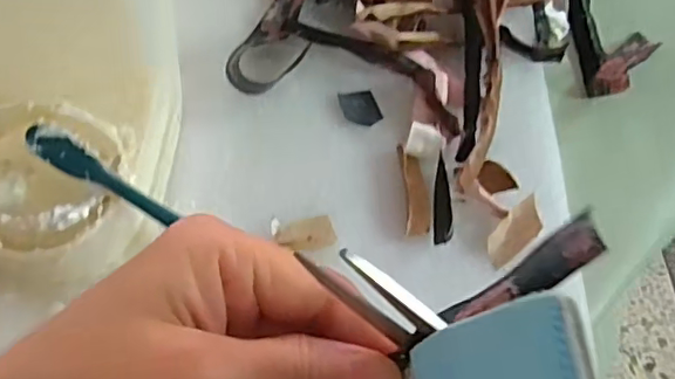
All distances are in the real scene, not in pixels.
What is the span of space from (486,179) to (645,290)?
85.7 cm

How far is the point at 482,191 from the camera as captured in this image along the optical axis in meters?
0.32

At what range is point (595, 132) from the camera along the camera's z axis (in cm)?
36.1

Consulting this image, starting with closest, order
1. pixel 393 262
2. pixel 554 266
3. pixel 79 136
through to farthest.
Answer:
pixel 554 266 → pixel 79 136 → pixel 393 262

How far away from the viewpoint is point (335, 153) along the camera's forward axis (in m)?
0.33

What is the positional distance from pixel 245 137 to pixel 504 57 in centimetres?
14.5

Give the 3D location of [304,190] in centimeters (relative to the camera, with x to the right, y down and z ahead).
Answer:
(-1.6, 0.0, 32.1)

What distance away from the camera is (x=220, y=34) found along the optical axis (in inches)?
13.72

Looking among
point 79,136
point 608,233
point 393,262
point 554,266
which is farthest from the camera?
point 608,233

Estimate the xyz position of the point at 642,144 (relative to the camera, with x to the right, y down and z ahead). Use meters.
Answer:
(0.167, -0.025, 0.363)

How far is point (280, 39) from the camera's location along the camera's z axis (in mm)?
347

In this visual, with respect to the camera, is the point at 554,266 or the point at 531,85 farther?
the point at 531,85

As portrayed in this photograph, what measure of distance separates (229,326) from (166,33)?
0.21 metres

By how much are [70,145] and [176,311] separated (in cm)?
12.5

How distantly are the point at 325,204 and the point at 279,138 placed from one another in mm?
42

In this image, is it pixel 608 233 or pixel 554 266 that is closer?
pixel 554 266

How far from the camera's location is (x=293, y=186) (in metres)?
0.32

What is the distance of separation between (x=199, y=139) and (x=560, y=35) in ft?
0.69

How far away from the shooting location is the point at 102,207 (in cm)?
26.7

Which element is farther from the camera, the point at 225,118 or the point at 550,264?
the point at 225,118

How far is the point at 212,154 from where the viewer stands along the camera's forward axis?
324 mm

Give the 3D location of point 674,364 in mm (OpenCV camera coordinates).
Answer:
(516, 268, 1015)

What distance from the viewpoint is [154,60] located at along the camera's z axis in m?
0.33
